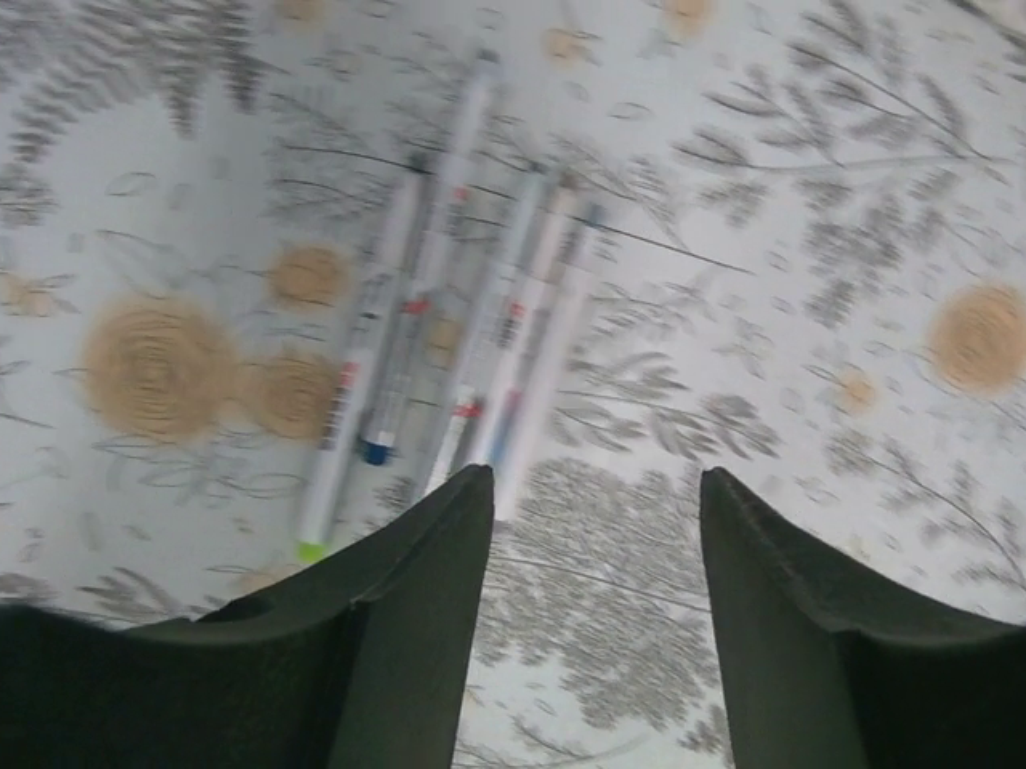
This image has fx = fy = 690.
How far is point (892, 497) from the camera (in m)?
0.258
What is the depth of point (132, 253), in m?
0.207
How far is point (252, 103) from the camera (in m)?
0.204
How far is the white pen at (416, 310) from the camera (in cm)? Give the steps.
Real size ≈ 13.3 cm
Opposite edges: (372, 464), (491, 53)
Size in the image = √((491 - 372)² + (464 - 53)²) = 428 px
Depth = focal length × real size / size in the image = 690 × 13.3 / 428 = 21.4 cm
